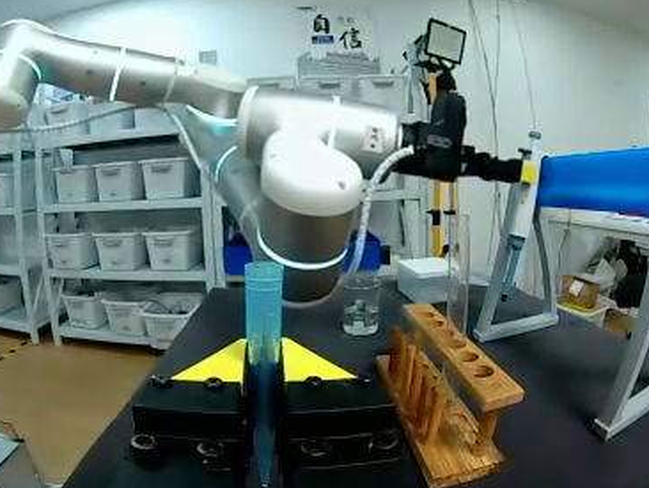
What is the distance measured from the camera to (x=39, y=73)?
0.437m

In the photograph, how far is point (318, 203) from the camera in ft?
1.077

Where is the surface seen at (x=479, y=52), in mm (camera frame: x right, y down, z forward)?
(1277, -1441, 2482)

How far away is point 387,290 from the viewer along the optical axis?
852 millimetres

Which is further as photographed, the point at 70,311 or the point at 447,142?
the point at 70,311

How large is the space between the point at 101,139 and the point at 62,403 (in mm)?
1517

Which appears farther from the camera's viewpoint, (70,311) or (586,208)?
(70,311)

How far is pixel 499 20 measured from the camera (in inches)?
96.72

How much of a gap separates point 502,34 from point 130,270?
3.289 metres

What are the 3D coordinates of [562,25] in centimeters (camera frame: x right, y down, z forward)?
(234.5, -190.2, 252.7)

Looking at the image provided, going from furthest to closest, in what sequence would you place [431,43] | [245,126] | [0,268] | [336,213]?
[0,268], [431,43], [245,126], [336,213]

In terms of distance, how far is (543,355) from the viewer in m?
0.445

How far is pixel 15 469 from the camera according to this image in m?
0.606

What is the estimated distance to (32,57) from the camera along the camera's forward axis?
1.336ft

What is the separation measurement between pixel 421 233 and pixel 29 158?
275.6 cm

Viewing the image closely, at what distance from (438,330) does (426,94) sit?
6.328ft

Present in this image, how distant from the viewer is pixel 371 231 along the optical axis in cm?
256.5

